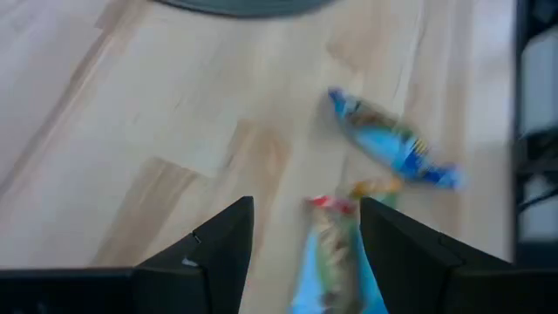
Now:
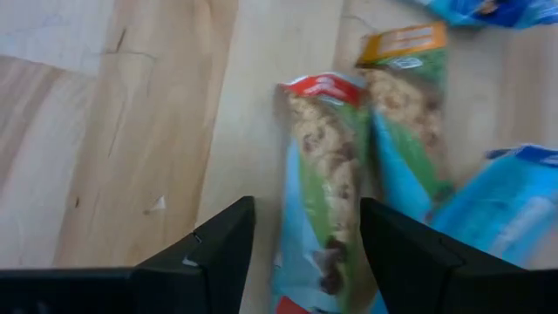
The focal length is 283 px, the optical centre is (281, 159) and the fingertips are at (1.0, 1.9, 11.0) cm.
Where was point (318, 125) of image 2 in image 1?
[329, 226]
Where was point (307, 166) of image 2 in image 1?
[320, 248]
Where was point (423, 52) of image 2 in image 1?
[386, 192]
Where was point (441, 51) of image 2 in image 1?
[396, 192]
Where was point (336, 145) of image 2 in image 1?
[337, 238]
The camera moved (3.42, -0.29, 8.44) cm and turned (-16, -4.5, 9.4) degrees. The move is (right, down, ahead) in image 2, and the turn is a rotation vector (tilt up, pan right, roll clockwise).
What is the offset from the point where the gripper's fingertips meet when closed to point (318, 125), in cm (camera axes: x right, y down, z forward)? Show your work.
Match in image 1: (329, 226)
Lens distortion: small
Corrected for the turn = (329, 226) rotated by (16, 4.5, -9.4) degrees = (355, 136)
Shift in x = 355 - 318 = 37 px
Pixels from centre = 355 - 281 = 74 px
Depth = (focal length * move right - pixels from centre * move ahead) / shift = (283 * 3.42 - 74 * 8.44) / 37 = (967.86 - 624.56) / 37 = 343.3 / 37 = 9.3 cm
Right of the camera = (x - centre x) * depth / focal length = (318 - 281) * 9.3 / 283 = 1.2 cm
Down from the camera = (y - centre y) * depth / focal length = (125 - 159) * 9.3 / 283 = -1.1 cm
Offset = (right, down, depth) - fingertips = (1.2, -1.1, 9.3) - (1.0, 1.9, 11.0) = (0.2, -3.0, -1.7) cm
Between the fingers? no
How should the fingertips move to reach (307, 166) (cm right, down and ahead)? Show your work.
Match in image 1: (320, 248)
Lens distortion: small
Corrected for the turn = (320, 248) rotated by (16, 4.5, -9.4) degrees = (348, 158)
Shift in x = 348 - 307 = 41 px
Pixels from centre = 348 - 281 = 67 px
Depth = (focal length * move right - pixels from centre * move ahead) / shift = (283 * 3.42 - 67 * 8.44) / 41 = (967.86 - 565.48) / 41 = 402.38 / 41 = 9.8 cm
Right of the camera = (x - centre x) * depth / focal length = (307 - 281) * 9.8 / 283 = 0.9 cm
Down from the camera = (y - centre y) * depth / focal length = (166 - 159) * 9.8 / 283 = 0.2 cm
Offset = (right, down, depth) - fingertips = (0.9, 0.2, 9.8) - (1.0, 1.9, 11.0) = (-0.1, -1.7, -1.2) cm
Between the fingers? no
